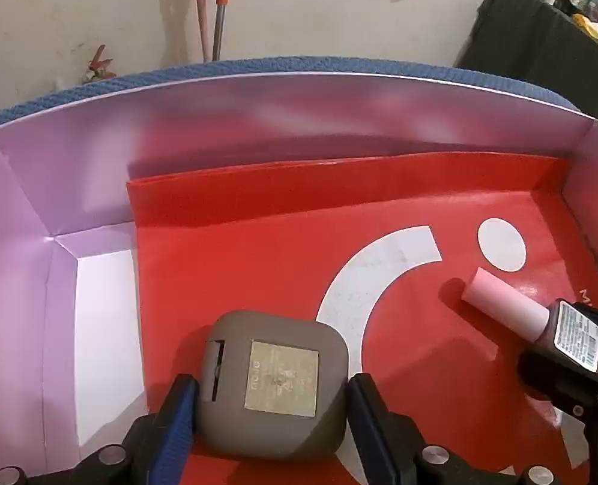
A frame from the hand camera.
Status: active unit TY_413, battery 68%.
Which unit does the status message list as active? TY_413
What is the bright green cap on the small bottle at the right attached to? The cap is pink, not green; it's on a dark bottle.
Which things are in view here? An open box, a red sheet or bag with white shapes, a rounded case, a small capped bottle and dark gripper parts are in view.
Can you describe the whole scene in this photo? The camera looks down into an open box with pinkish-purple walls, where a red sheet or bag with white shapes lies flat. A rounded grey-brown case sits between the tips of a dark gripper, and a small bottle with a pink cap is at the right. A blue textured edge and a pale wall are visible behind the box.
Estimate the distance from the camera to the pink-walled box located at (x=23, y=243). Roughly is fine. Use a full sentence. Relative to the camera, the pink-walled box located at (x=23, y=243) sits at a depth of 12 cm.
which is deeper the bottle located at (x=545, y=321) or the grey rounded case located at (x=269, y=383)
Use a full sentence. Given the bottle located at (x=545, y=321) and the grey rounded case located at (x=269, y=383), the farther one from the lens is the bottle.
